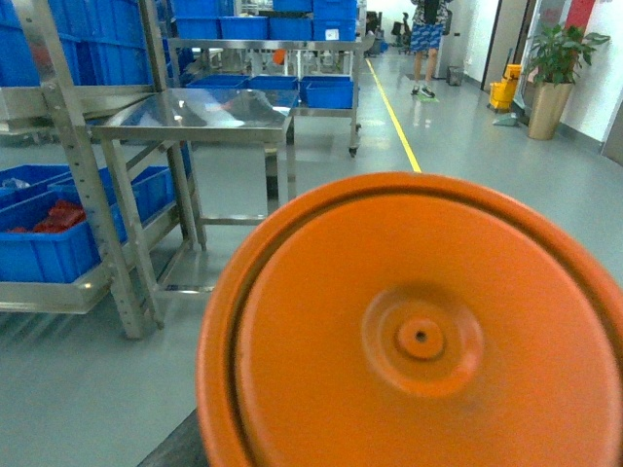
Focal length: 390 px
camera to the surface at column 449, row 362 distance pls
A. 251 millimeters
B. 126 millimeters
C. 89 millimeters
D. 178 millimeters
C

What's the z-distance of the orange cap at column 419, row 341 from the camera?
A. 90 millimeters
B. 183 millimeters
A

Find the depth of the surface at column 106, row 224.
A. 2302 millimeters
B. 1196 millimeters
B

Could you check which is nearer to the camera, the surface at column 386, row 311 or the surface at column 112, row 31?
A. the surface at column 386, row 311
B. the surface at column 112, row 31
A

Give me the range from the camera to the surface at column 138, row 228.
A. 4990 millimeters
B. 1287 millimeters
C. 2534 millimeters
B

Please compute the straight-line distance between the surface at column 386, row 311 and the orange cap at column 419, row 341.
10 millimeters.

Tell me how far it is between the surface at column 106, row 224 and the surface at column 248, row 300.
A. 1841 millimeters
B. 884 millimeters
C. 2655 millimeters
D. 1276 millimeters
D

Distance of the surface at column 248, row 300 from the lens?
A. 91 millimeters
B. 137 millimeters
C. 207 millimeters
A

